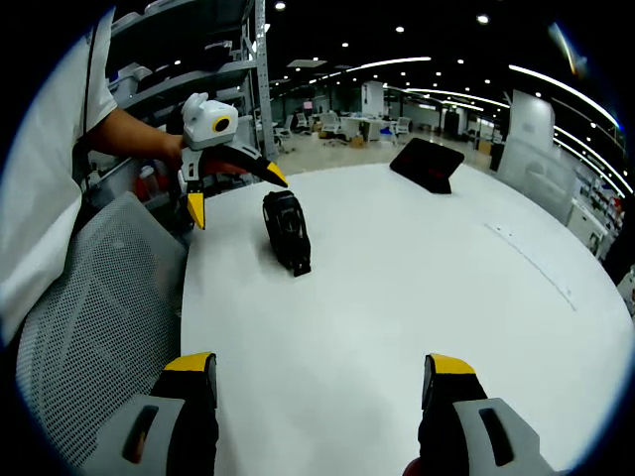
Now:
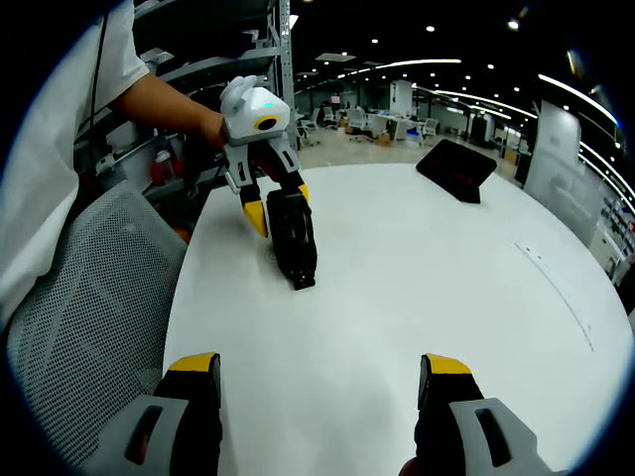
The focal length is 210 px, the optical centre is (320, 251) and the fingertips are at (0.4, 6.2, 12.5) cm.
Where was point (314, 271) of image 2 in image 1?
[309, 260]
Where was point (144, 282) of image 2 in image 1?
[150, 288]
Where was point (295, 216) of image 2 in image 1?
[290, 213]
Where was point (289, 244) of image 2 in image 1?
[286, 239]
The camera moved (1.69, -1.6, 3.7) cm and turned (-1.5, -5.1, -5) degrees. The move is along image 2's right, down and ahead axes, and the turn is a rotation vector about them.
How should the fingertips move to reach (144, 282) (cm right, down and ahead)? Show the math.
Same point in image 1: (150, 288)
Lens distortion: too large to triangulate
Depth by eye ≈ 20.8 cm
Right of the camera ≈ -23.7 cm
Down from the camera ≈ 4.1 cm
From the fingertips = (right, down, depth) − fingertips = (-23.7, 4.1, 20.8) − (0.4, 6.2, 12.5) = (-24.1, -2.1, 8.3) cm
Would the fingertips close on that exact spot? no
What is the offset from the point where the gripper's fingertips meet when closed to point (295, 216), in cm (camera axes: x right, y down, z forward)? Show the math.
Same point in image 1: (290, 213)
Lens distortion: small
Without the rotation = (290, 213) rotated by (1.5, 5.1, 5) degrees = (312, 206)
Shift in x = 312 − 295 = 17 px
Pixels from centre = 312 − 320 = -8 px
Depth = (focal length × move right − pixels from centre × move ahead) ÷ shift = (210 × 1.69 − (-8) × 3.7) ÷ 17 = (354.9 − (-29.6)) ÷ 17 = 384.5 ÷ 17 = 22.6 cm
Right of the camera = (x − centre x) × depth ÷ focal length = (295 − 320) × 22.6 ÷ 210 = -2.7 cm
Down from the camera = (y − centre y) × depth ÷ focal length = (216 − 251) × 22.6 ÷ 210 = -3.8 cm
From the fingertips = (right, down, depth) − fingertips = (-2.7, -3.8, 22.6) − (0.4, 6.2, 12.5) = (-3.1, -10.0, 10.1) cm
Would the fingertips close on that exact spot? no
